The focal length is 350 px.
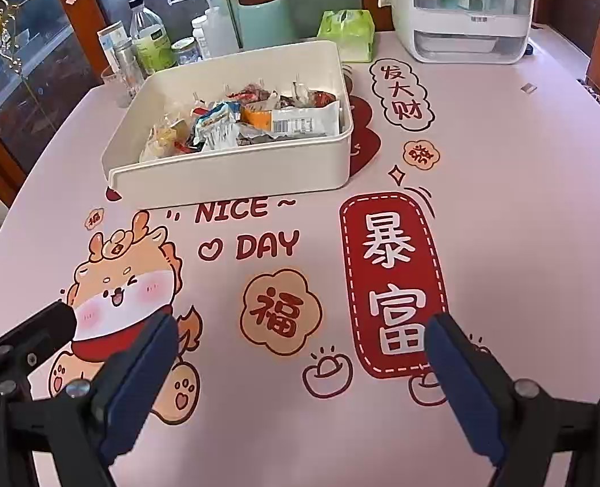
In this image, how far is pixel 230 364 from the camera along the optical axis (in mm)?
312

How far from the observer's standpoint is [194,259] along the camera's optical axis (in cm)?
38.6

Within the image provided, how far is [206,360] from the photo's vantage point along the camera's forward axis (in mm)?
318

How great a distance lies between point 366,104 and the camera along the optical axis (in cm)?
49.6

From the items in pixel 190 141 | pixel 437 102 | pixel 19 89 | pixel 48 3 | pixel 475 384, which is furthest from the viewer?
pixel 48 3

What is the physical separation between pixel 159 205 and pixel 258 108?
0.190 m

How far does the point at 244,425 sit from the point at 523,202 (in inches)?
15.31

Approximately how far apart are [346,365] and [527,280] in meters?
0.206

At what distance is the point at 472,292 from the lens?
12.33 inches

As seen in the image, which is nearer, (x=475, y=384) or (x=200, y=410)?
(x=475, y=384)

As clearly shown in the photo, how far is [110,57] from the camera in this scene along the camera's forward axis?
0.642 m

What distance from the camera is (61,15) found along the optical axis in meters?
1.287

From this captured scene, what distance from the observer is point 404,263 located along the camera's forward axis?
13.53 inches

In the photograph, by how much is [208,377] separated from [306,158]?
24.3cm

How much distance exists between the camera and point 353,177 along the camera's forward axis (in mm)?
417

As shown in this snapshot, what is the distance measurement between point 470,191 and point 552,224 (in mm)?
114

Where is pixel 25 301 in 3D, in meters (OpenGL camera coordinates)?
(-0.398, -0.092, -0.387)

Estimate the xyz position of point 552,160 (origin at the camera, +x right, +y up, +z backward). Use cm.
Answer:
(35.4, 10.9, -38.4)

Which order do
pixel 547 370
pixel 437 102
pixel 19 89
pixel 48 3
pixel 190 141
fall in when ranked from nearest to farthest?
pixel 547 370, pixel 190 141, pixel 437 102, pixel 19 89, pixel 48 3

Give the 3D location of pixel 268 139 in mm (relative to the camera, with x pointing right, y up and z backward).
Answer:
(-35, 113, -367)

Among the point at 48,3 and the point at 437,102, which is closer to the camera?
the point at 437,102

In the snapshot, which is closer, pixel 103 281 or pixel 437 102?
pixel 103 281

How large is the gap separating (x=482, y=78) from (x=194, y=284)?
566 millimetres
